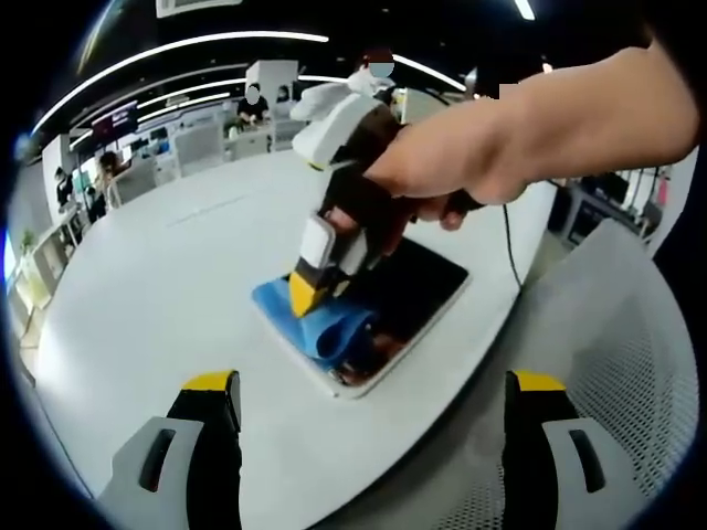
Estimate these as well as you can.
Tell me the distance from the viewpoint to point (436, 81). 4.012 meters
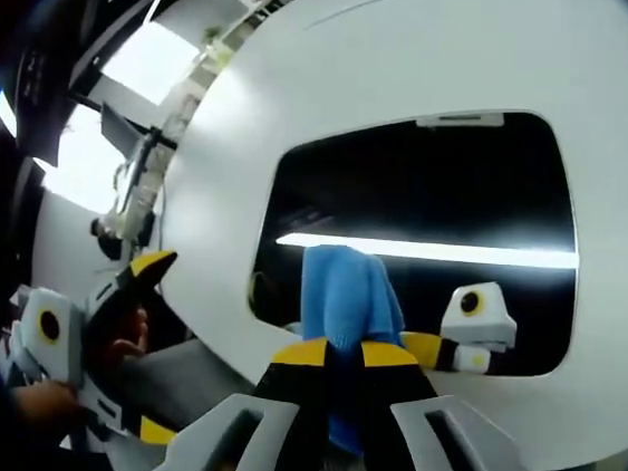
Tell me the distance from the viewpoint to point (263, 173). 0.244 meters
